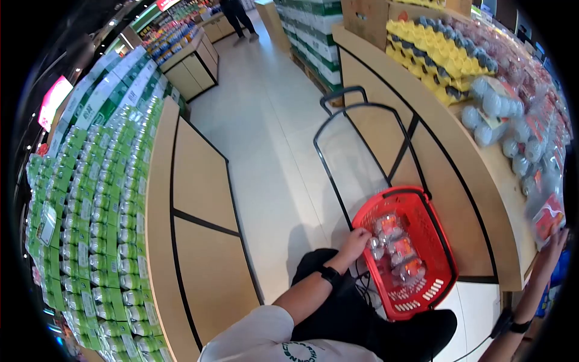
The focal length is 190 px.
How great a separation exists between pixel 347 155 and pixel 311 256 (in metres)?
0.734

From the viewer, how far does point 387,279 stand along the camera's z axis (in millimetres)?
732

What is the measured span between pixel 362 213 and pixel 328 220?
0.345 meters

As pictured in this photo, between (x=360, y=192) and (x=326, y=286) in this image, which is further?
(x=360, y=192)

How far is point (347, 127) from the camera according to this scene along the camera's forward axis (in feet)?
3.749

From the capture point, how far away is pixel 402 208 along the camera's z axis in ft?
2.358

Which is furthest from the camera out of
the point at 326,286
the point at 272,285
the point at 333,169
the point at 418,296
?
the point at 333,169

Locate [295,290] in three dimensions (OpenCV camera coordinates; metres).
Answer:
(-0.001, 0.269, 0.430)

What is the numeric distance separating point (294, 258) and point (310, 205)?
0.299m

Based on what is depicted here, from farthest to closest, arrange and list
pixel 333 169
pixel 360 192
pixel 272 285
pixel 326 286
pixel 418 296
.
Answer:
pixel 333 169
pixel 360 192
pixel 272 285
pixel 418 296
pixel 326 286

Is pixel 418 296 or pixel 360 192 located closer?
pixel 418 296

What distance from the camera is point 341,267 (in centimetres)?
45.4

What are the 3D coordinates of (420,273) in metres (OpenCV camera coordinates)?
(0.508, 0.352, 0.570)

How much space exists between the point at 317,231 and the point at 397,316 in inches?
23.74

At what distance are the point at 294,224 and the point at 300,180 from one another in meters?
0.249

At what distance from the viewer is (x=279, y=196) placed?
1.057m

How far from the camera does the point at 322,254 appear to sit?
0.588m

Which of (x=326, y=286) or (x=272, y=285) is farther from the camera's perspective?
(x=272, y=285)

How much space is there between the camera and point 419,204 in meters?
0.581

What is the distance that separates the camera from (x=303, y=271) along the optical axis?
1.904 ft

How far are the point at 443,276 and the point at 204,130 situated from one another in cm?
193.0

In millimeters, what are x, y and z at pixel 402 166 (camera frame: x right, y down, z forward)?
(453, -87, 692)

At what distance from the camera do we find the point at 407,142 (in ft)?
1.885
